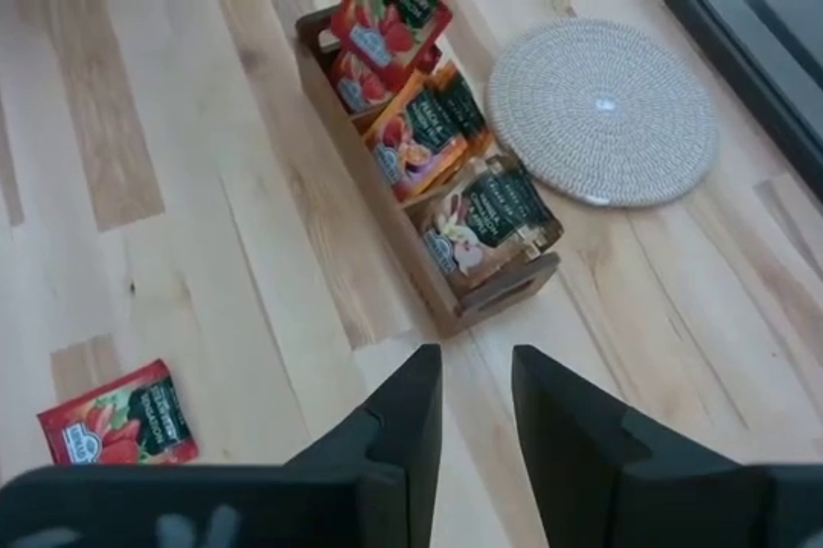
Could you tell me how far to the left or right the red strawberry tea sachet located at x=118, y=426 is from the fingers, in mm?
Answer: Left 198 millimetres.
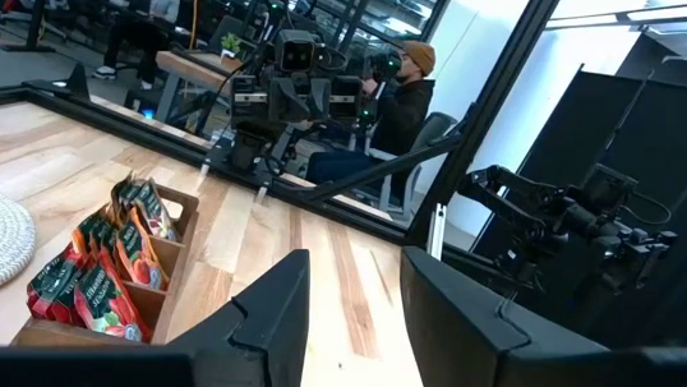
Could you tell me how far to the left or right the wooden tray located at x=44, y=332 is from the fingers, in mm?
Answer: Left 158 millimetres.
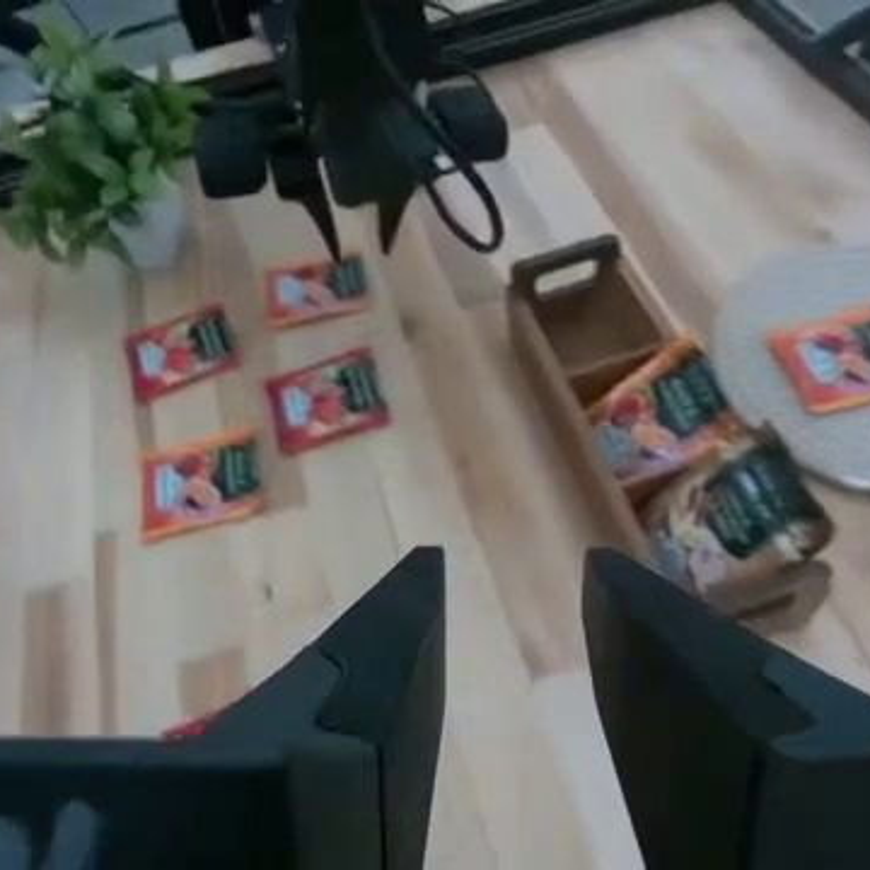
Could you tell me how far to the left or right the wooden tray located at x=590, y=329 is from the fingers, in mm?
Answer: Right 87 millimetres.
